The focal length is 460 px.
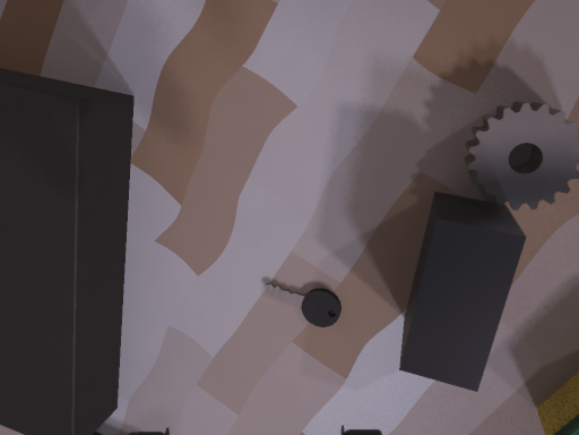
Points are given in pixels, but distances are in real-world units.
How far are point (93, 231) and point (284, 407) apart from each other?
0.144 metres

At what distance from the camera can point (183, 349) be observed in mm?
275

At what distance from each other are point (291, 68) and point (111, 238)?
130 mm

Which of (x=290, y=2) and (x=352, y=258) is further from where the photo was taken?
(x=352, y=258)

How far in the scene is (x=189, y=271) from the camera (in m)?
0.259

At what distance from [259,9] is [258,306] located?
0.149 metres

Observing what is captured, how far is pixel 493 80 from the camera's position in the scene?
0.192 m

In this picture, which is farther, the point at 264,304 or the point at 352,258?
the point at 264,304

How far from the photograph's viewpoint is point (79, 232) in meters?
0.222

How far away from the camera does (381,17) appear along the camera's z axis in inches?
7.75

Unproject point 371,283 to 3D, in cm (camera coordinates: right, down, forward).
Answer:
(4.1, 3.3, 23.1)

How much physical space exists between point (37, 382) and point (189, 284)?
98 mm

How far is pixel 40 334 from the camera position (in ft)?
0.803

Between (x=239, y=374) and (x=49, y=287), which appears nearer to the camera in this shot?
(x=49, y=287)

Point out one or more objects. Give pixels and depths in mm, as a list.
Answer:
- box (61, 252): 225 mm
- block (459, 289): 173 mm
- key (311, 304): 239 mm
- gear (542, 161): 177 mm

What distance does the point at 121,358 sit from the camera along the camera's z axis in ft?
0.953

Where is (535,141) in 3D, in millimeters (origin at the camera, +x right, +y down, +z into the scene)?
(93, -29, 176)

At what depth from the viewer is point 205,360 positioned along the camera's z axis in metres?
0.273
